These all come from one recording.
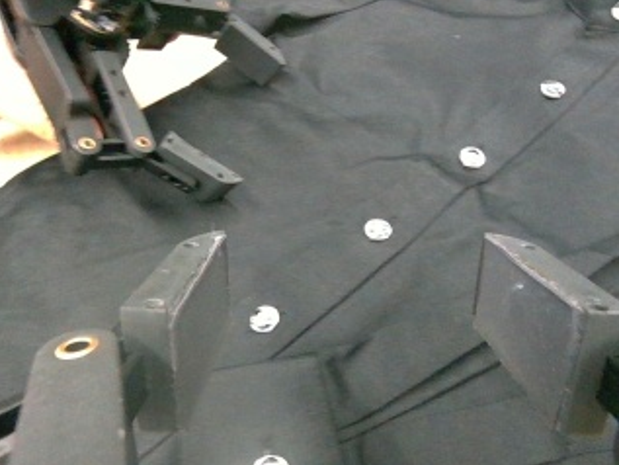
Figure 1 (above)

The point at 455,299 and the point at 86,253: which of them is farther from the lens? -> The point at 86,253
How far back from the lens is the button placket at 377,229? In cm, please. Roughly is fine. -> 19 cm
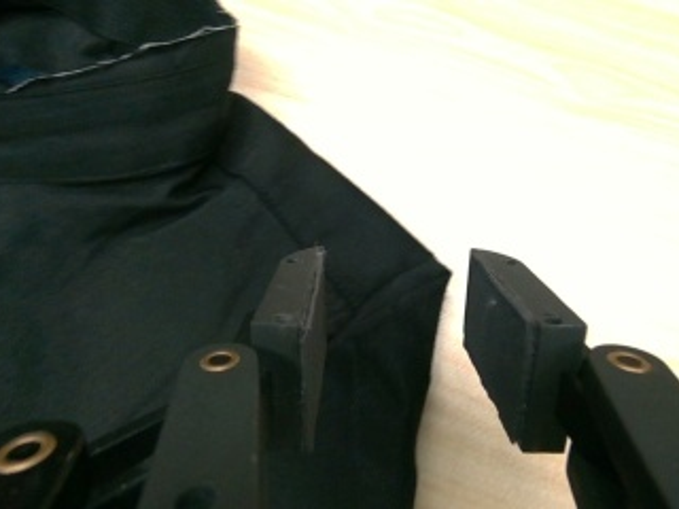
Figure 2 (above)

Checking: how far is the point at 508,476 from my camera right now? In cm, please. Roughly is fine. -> 12 cm
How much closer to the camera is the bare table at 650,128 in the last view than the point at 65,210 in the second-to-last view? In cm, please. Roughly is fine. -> 6 cm
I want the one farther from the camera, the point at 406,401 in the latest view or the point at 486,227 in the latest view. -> The point at 486,227 in the latest view
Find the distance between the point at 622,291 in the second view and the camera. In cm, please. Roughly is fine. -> 14 cm
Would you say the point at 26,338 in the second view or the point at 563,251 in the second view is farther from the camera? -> The point at 563,251 in the second view
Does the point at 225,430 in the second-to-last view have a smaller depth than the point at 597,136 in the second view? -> Yes
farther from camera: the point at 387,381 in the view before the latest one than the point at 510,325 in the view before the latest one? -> Yes
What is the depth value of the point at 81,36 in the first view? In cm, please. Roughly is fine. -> 18 cm
